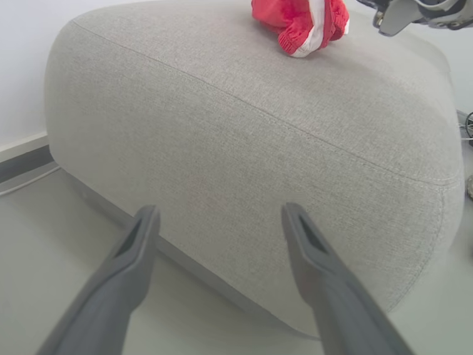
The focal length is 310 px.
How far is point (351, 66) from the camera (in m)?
0.37
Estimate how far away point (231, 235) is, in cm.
34.4
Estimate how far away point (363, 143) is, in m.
0.28
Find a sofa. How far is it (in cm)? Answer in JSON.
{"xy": [264, 139], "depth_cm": 29.3}
